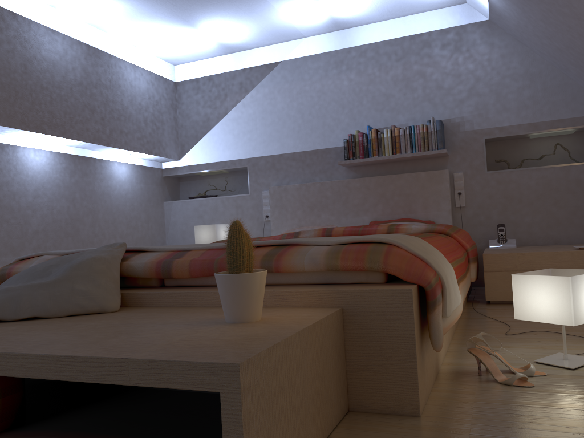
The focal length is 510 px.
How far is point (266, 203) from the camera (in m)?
4.913
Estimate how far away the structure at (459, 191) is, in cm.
425.4
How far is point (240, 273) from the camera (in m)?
1.309
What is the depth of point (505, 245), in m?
3.887
